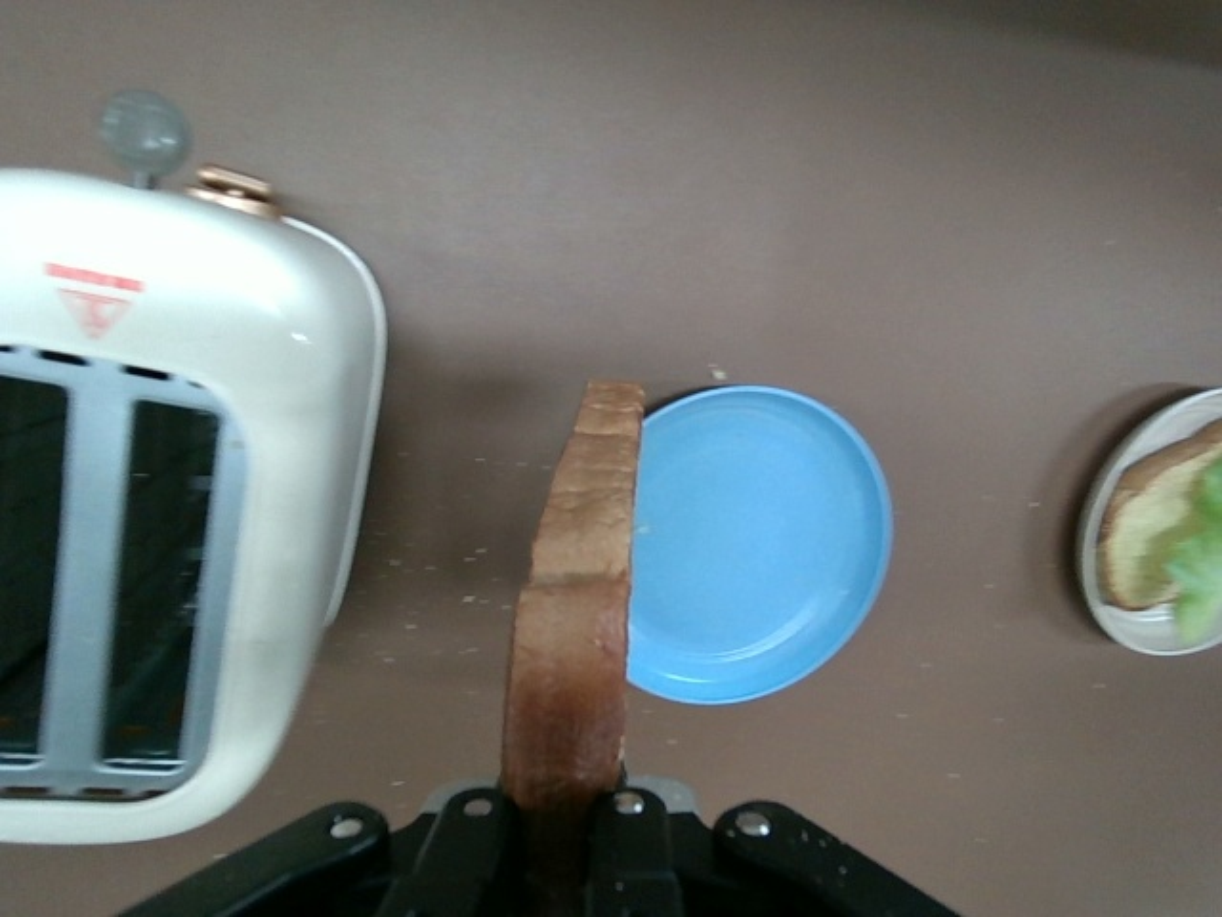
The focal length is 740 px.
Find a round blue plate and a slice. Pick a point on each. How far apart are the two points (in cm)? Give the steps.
Round blue plate: at (755, 543), depth: about 45.5 cm
Slice: at (573, 614), depth: about 12.7 cm
Gap across the image: about 9.4 cm
Depth gap = 45.5 - 12.7 = 32.8 cm
Total distance = sqrt(gap across the image^2 + depth gap^2) = sqrt(9.4^2 + 32.8^2) = 34.1 cm
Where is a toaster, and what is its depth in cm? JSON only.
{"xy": [172, 497], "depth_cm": 25.6}
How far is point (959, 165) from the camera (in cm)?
42.9
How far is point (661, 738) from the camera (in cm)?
48.4
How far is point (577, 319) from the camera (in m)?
0.402
